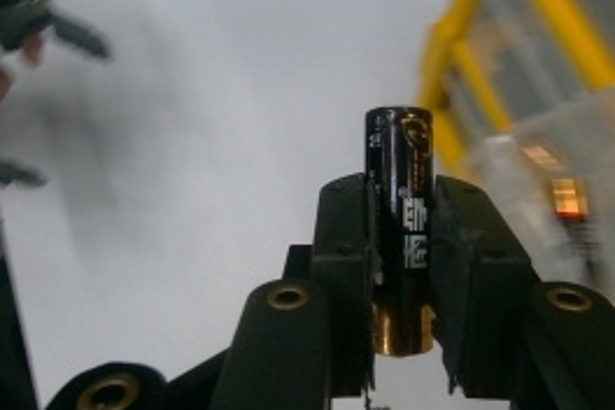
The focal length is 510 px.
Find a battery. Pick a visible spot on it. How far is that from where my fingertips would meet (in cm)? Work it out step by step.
Where the fingertips would meet: at (388, 222), depth ≈ 11.2 cm
Battery: at (399, 124), depth ≈ 8.8 cm
Forward = object depth - fingertip depth = 8.8 - 11.2 = -2.4 cm
Right of the fingertips ≈ 0.0 cm
Down from the fingertips ≈ -1.8 cm
Distance = √(forward² + right² + down²) = √((-2.4)² + 0.0² + (-1.8)²) = 3.0 cm
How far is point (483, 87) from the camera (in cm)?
31.6
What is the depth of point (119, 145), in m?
0.43
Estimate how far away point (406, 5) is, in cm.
47.8
